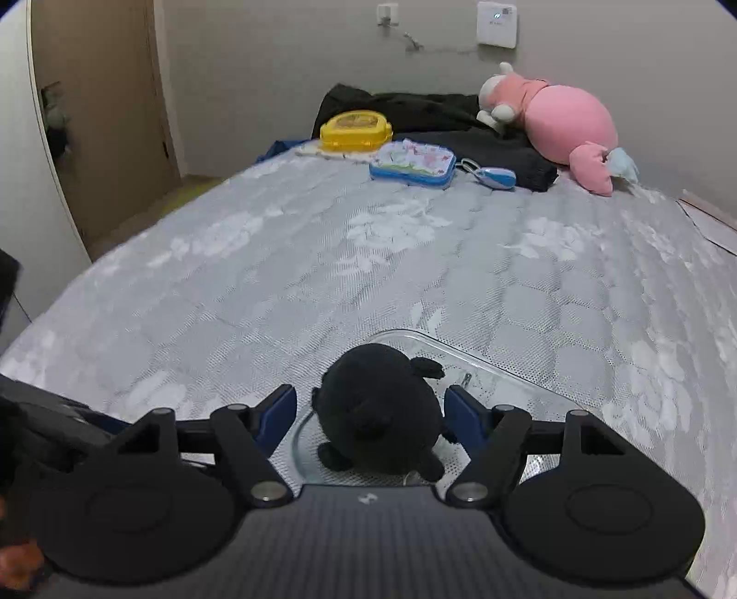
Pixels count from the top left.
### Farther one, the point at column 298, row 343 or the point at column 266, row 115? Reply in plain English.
Seen from the camera, of the point at column 298, row 343 and the point at column 266, row 115 the further one is the point at column 266, row 115.

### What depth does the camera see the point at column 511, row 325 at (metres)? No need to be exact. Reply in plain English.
Measured from the camera, the point at column 511, row 325 is 0.34 m away.

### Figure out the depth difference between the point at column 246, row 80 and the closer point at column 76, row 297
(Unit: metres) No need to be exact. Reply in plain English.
The range offset of the point at column 246, row 80 beyond the point at column 76, row 297 is 0.93 m.

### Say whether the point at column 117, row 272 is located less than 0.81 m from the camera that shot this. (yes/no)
yes

